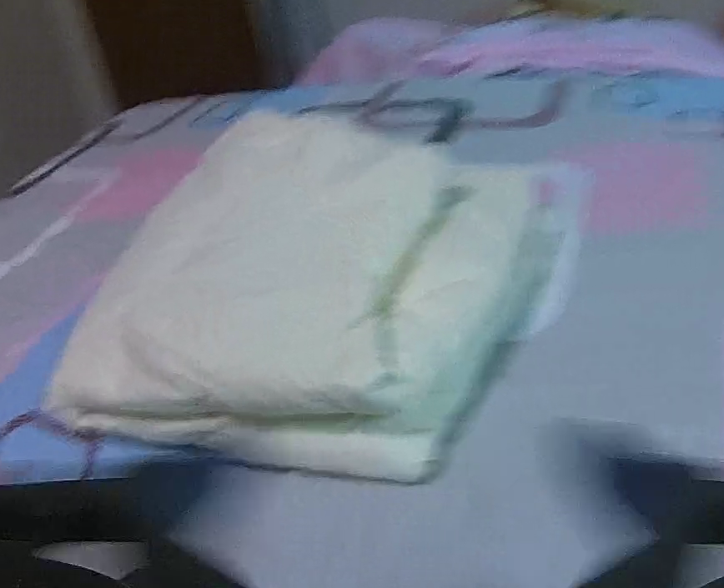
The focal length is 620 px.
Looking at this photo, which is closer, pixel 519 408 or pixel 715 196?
pixel 519 408

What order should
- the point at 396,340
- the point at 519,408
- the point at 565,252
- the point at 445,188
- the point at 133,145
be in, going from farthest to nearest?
1. the point at 133,145
2. the point at 565,252
3. the point at 445,188
4. the point at 519,408
5. the point at 396,340

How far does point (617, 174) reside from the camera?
1.724 ft

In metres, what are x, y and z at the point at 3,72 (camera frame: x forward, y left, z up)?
(1.981, 1.377, 0.815)

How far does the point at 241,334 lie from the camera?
289mm

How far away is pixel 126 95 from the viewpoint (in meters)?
2.34

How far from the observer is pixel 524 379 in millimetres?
346

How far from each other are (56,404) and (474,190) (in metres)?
0.29

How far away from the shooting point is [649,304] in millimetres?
373

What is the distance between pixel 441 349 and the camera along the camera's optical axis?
28.8 centimetres

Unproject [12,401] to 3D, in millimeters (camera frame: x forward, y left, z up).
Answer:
(404, 259, -79)

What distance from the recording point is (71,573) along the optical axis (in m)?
0.06

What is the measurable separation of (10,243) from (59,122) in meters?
1.93

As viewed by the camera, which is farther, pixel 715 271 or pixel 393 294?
pixel 715 271

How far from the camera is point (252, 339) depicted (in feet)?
0.94

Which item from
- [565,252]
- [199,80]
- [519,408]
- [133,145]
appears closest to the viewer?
[519,408]

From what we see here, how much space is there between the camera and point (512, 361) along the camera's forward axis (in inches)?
14.09

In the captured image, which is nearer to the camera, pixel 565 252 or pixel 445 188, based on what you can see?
pixel 445 188

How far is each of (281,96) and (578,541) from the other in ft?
2.62

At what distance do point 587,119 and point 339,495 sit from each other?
0.51 metres

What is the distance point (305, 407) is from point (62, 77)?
2497mm

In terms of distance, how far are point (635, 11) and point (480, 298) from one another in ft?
6.02

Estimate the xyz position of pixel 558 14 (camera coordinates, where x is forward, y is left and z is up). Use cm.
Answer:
(155.6, -53.5, 78.1)
